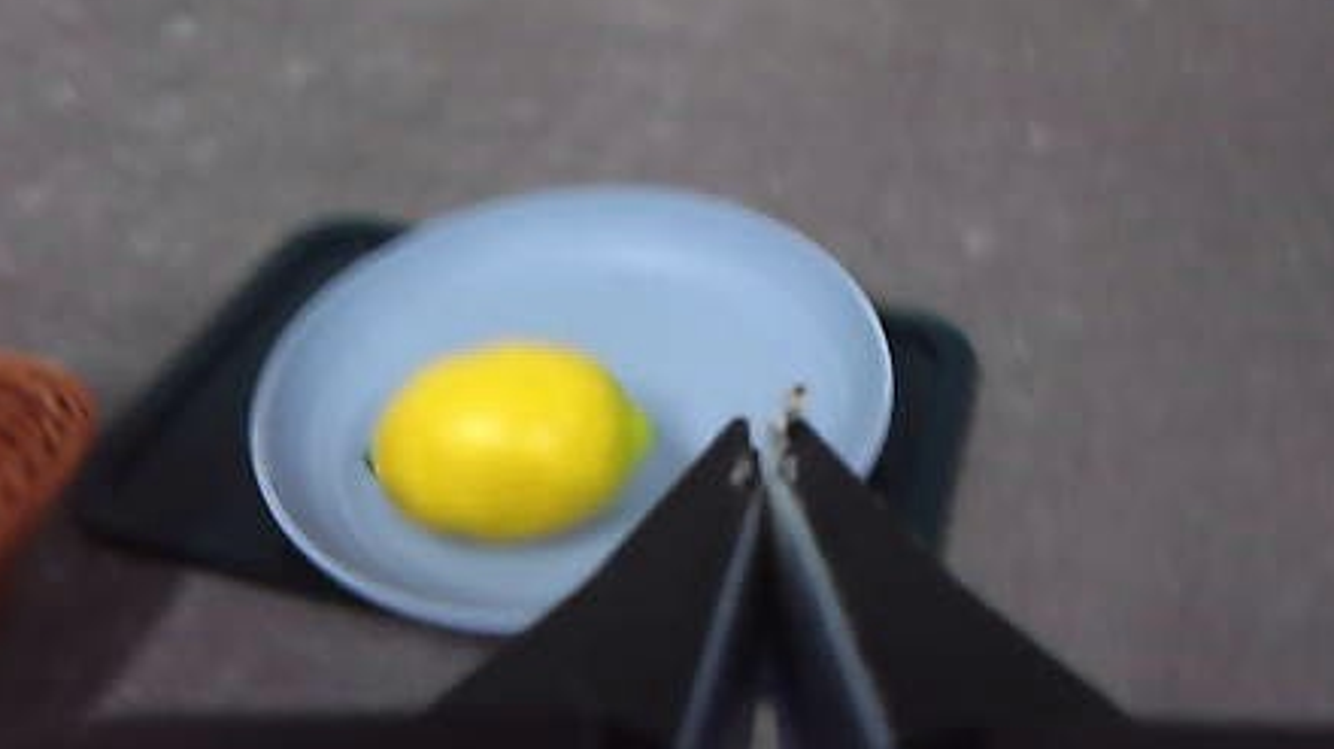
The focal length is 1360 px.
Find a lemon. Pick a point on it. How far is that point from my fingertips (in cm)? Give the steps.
Where the fingertips would meet: pixel (778, 518), depth: about 12.3 cm
Lemon: pixel (510, 438), depth: about 38.6 cm
Forward = object depth - fingertip depth = 38.6 - 12.3 = 26.3 cm
Right of the fingertips: about -7.3 cm
Down from the fingertips: about 4.1 cm
Distance = sqrt(forward^2 + right^2 + down^2) = sqrt(26.3^2 + (-7.3)^2 + 4.1^2) = 27.6 cm
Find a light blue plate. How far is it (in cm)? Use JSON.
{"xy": [698, 298], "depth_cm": 50.1}
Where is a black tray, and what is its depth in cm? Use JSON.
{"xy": [168, 489], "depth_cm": 43.8}
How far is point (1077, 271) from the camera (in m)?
0.54
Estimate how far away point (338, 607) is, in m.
0.41
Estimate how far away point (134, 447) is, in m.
0.45
